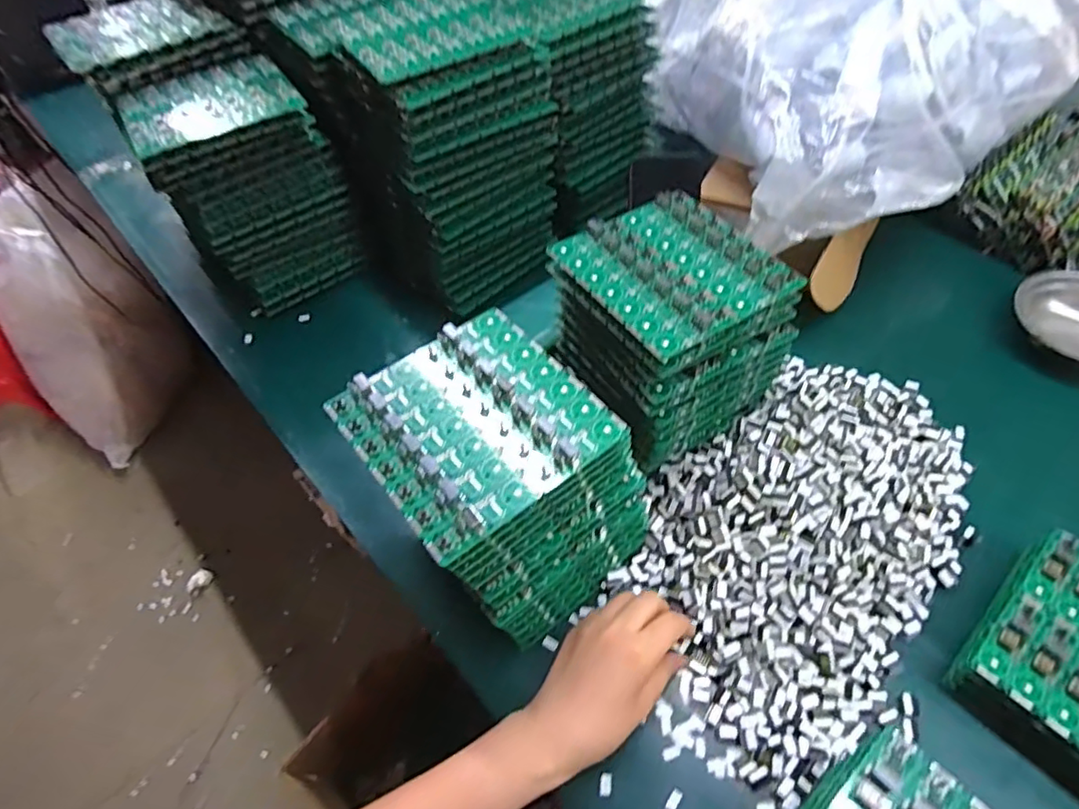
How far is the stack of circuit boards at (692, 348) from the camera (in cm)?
49.4
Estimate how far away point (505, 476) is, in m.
0.361
